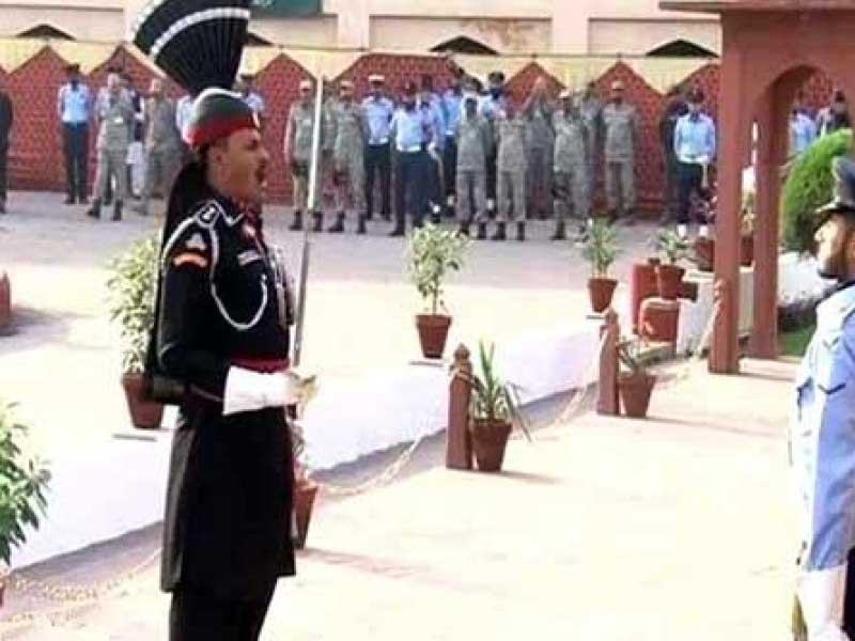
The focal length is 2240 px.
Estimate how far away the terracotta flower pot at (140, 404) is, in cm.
1044.5
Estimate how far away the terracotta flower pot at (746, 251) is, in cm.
1728.1
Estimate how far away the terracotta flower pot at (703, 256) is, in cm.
1729.7
